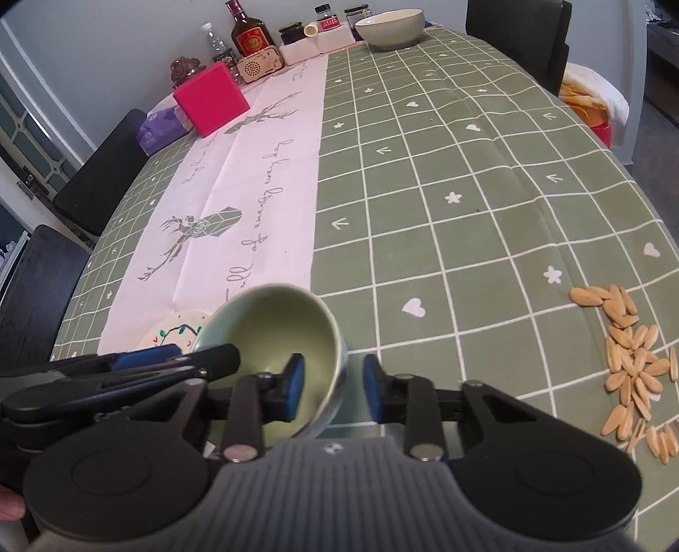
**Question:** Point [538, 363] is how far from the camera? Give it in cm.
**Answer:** 15.4 cm.

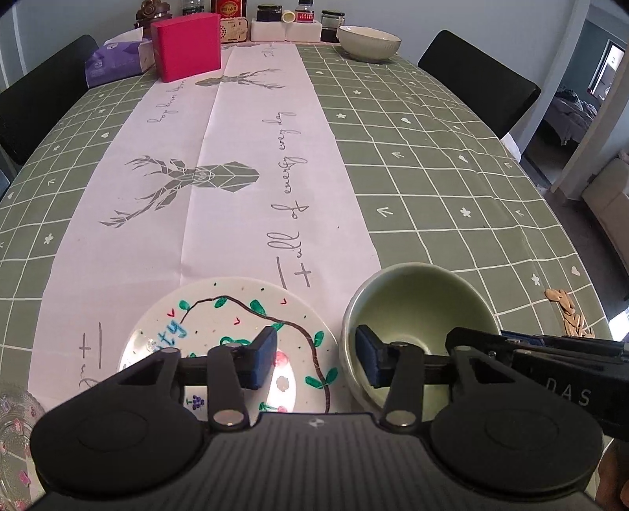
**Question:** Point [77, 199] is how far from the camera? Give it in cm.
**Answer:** 23.9 cm.

